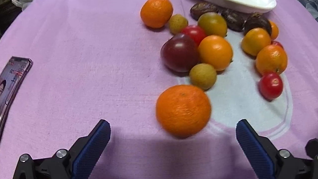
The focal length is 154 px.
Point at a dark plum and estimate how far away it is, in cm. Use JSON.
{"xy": [179, 52], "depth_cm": 14.2}
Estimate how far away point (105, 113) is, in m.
0.13
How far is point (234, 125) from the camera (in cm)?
13.3
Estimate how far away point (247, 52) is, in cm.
18.7
